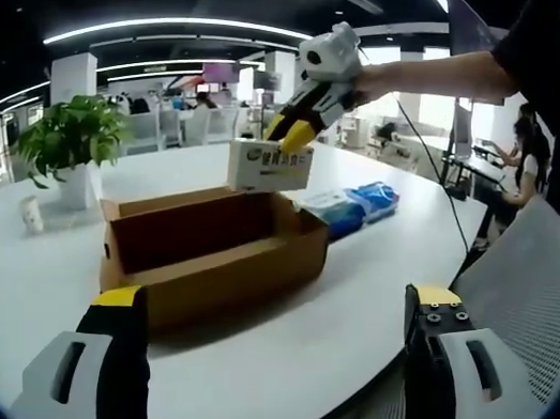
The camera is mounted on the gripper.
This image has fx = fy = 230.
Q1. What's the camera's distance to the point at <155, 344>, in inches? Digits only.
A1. 8.1

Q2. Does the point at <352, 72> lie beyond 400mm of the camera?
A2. no

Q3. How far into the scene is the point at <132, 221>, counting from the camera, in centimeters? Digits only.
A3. 28.8

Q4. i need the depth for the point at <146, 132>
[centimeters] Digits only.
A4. 206.5

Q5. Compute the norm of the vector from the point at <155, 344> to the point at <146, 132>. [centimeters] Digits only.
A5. 248.8

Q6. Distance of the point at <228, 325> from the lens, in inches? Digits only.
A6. 9.9

